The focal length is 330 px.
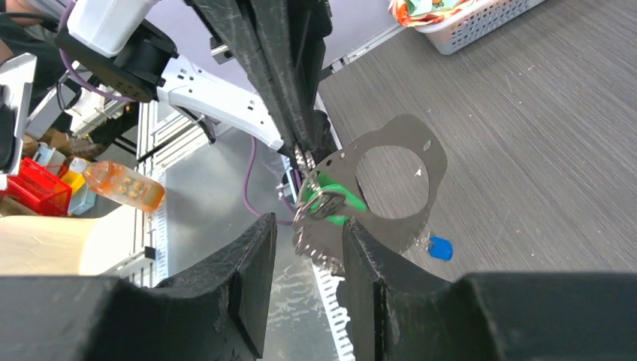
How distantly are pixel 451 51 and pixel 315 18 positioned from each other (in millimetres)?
492

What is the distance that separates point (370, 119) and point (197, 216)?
441 millimetres

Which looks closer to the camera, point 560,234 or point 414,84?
point 560,234

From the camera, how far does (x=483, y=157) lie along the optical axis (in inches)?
19.64

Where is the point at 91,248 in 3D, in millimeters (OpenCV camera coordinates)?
(-989, 283, 1425)

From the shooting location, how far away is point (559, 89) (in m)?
0.488

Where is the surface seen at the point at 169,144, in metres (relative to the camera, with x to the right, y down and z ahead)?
(-0.411, -0.112, 0.916)

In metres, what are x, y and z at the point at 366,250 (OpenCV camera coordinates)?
(0.016, 0.020, 0.101)

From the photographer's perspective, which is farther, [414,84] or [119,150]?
[119,150]

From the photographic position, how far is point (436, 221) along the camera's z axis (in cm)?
49.4

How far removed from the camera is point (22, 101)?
44.6 cm

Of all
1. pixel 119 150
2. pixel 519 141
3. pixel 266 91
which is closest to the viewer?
pixel 266 91

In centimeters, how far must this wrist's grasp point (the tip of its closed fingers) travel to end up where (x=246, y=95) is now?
37.9

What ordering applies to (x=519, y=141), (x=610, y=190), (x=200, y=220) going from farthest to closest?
(x=200, y=220) > (x=519, y=141) > (x=610, y=190)

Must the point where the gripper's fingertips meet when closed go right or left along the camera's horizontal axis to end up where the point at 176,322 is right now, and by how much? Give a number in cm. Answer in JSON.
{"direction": "left", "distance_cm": 1.8}

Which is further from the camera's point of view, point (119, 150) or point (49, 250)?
point (119, 150)

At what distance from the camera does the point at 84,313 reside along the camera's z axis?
3.3cm

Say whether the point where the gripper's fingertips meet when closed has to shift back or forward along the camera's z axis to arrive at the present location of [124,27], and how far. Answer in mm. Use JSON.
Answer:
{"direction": "forward", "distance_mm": 206}

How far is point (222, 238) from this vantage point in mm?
679

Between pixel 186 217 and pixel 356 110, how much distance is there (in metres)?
0.457

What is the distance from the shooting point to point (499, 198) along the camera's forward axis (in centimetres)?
46.5

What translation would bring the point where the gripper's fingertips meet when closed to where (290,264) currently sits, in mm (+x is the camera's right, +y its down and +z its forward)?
(-40, 124, 428)

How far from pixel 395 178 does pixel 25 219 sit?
1.648 metres

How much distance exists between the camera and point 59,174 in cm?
272.2

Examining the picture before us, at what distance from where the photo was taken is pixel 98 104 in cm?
111.4

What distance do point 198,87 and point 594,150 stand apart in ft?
1.812

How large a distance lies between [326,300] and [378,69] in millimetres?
464
